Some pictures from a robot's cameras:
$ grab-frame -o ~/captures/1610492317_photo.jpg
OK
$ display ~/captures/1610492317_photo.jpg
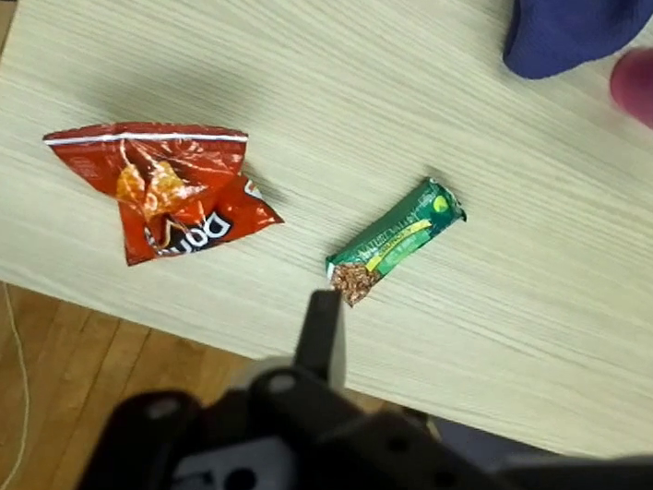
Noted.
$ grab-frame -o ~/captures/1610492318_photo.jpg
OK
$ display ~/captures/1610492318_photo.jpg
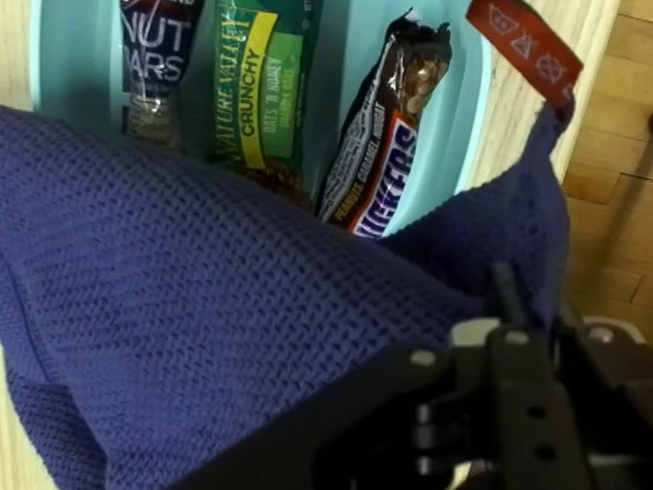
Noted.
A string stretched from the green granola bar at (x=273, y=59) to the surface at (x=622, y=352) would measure 200 millimetres.
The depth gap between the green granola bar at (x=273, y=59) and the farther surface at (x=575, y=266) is 873 millimetres.
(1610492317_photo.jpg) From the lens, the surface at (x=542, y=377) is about 654 millimetres away.
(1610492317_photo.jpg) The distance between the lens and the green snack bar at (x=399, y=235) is 559 millimetres.
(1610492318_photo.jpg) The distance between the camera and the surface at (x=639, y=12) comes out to 930 millimetres.
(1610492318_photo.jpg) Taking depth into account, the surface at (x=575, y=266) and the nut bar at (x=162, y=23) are 1022 millimetres apart.
